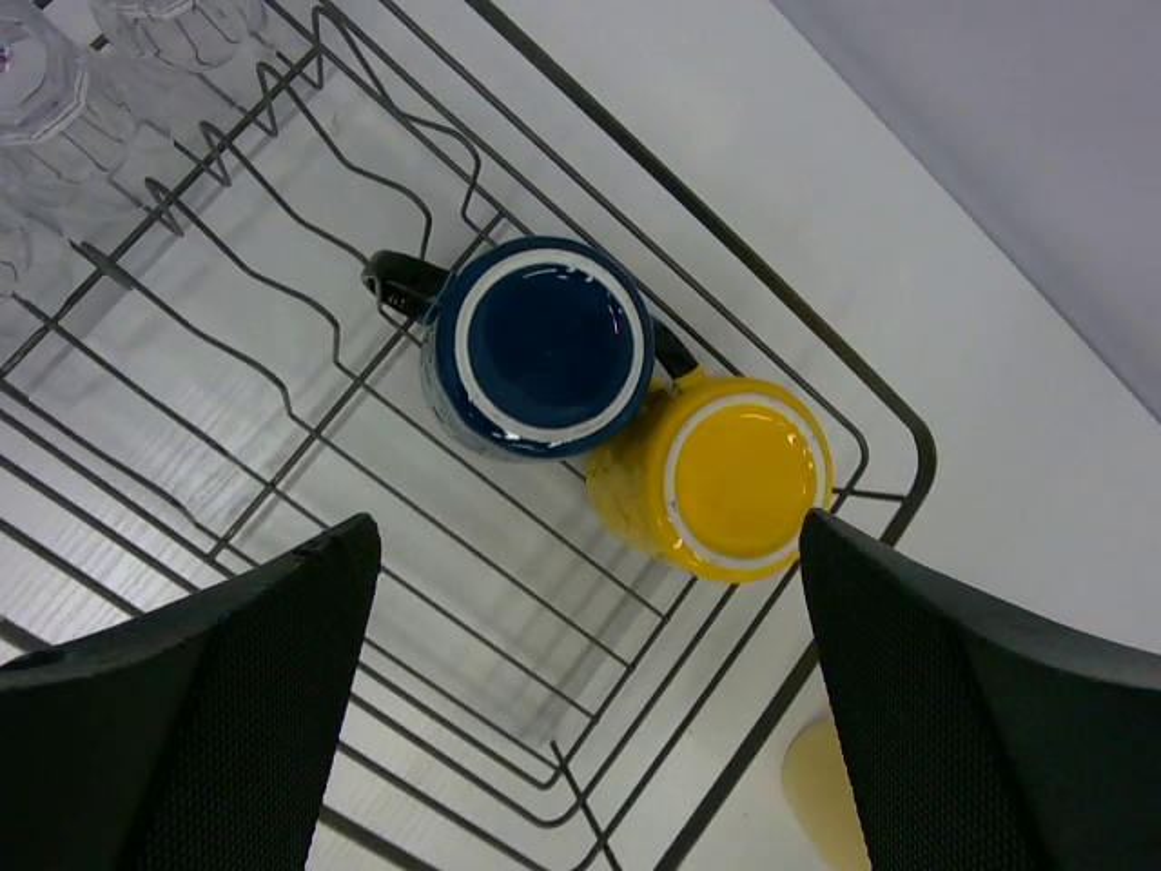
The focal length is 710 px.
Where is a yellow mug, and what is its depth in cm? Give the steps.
Position in the image: (733, 476)
Edge pixels: (661, 560), (766, 382)
Span in pixels = √((766 - 661)² + (560 - 382)²) = 207 px
Real span ≈ 8.1 cm
Depth = focal length · real span / span in pixels = 710 · 8.1 / 207 = 27.8 cm
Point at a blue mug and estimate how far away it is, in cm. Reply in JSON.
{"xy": [545, 347], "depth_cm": 25.9}
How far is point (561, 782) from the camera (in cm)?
36.8
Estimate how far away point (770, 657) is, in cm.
40.1
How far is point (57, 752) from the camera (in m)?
0.06
